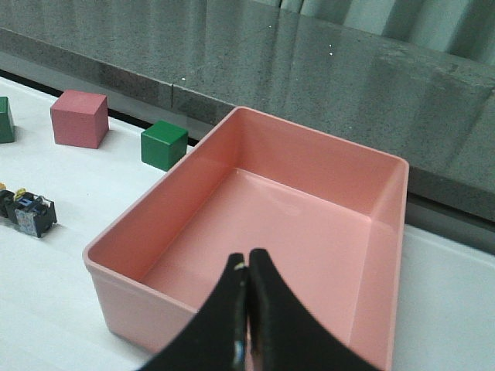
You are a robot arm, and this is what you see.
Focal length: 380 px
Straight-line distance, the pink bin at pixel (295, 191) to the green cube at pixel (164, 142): 0.20 metres.
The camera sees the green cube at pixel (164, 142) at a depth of 0.53 metres.
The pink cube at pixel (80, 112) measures 0.08 metres across.
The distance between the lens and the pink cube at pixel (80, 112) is 0.54 metres.
